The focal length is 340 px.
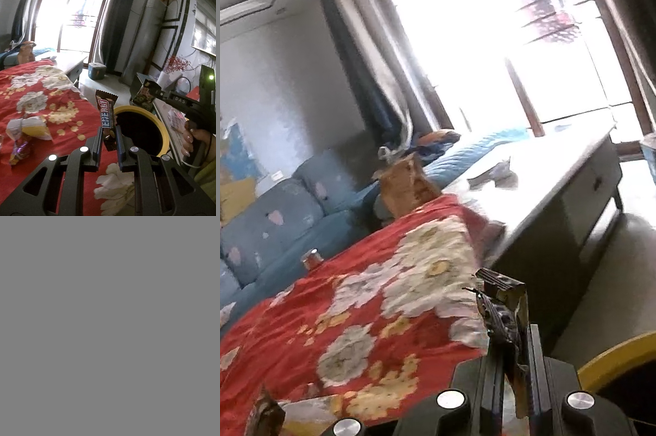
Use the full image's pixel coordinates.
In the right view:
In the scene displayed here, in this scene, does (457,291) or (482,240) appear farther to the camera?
(482,240)

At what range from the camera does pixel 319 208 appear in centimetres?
284.3

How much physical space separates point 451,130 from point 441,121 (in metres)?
0.318

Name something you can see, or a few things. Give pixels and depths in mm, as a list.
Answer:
- dark snack wrapper [503,308]: 105 mm
- blue sofa [262,227]: 2506 mm
- low grey table [561,189]: 969 mm

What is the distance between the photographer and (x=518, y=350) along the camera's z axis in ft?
0.313

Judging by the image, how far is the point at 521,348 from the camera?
0.097 metres

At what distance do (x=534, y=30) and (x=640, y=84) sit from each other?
89.8 cm

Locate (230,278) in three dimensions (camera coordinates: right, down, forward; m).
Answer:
(-1.690, 0.407, 2.251)

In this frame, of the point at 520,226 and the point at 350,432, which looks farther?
the point at 520,226

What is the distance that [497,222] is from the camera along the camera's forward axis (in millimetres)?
859

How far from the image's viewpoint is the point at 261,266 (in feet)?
7.881

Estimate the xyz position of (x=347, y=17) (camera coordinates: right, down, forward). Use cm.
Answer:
(-89.9, -175.8, 250.9)

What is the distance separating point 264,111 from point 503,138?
2.413m

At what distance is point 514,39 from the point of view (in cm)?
213.6

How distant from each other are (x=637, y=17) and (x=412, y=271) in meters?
1.605

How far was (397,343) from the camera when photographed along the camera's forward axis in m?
0.345

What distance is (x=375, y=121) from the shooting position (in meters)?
2.784
